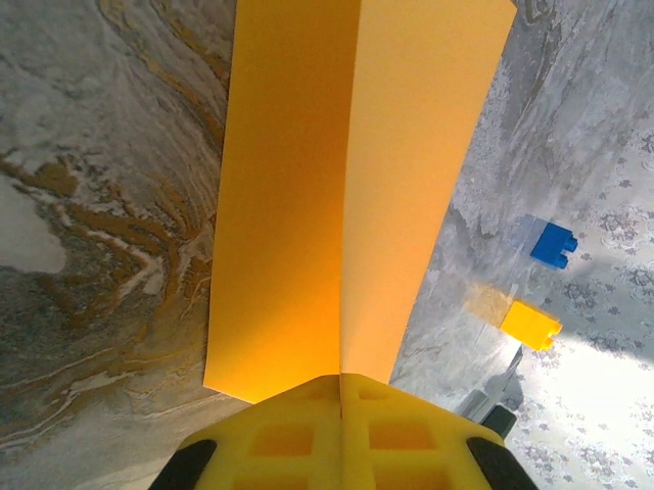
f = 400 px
Depth reading at the spot at pixel (x=89, y=76)? Tell me briefly.
The spot at pixel (x=89, y=76) sits 5.4 cm from the camera.
Now find how far the spot at pixel (x=136, y=136) is from the spot at pixel (x=222, y=19). Use a full sentence.
Measured point to point, the spot at pixel (x=222, y=19) and the spot at pixel (x=136, y=136) are 2.3 cm apart.
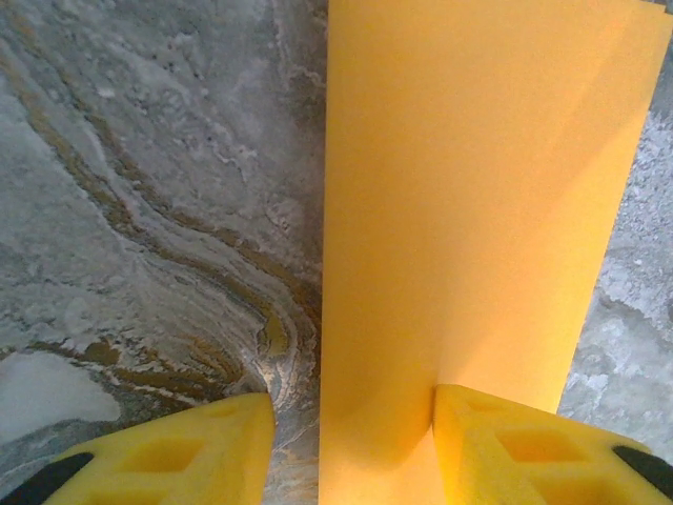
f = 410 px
Depth reading at the spot at pixel (x=153, y=43)? Tell me briefly.
The spot at pixel (x=153, y=43) sits 6.0 cm from the camera.
Now find how far the spot at pixel (x=619, y=40) is from the spot at pixel (x=151, y=250). Use a full sentence.
Measured point to point, the spot at pixel (x=151, y=250) and the spot at pixel (x=619, y=40) are 10.5 cm apart.
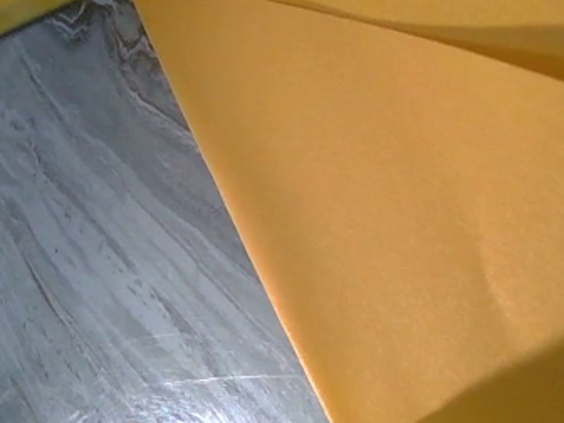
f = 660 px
Depth reading at the spot at pixel (x=306, y=78)? Tell me briefly.
The spot at pixel (x=306, y=78) sits 8.4 cm from the camera.
Now find how far the spot at pixel (x=101, y=26) is from the spot at pixel (x=242, y=341). Use a full sentence.
Measured point to point, the spot at pixel (x=242, y=341) and the spot at pixel (x=101, y=26) are 6.2 cm apart.
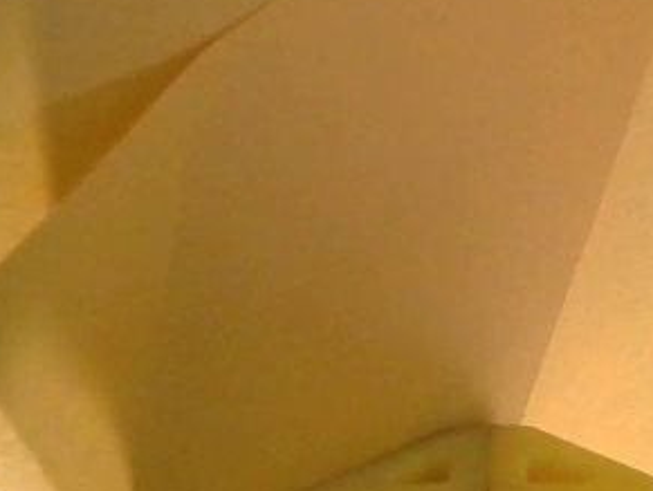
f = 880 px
Depth reading at the spot at pixel (x=602, y=68)? Tell me briefly.
The spot at pixel (x=602, y=68) sits 8.6 cm from the camera.
Now find how far the spot at pixel (x=452, y=205) is from the spot at pixel (x=194, y=319). Use a full sentence.
Measured point to point, the spot at pixel (x=194, y=319) and the spot at pixel (x=452, y=205) are 2.6 cm apart.
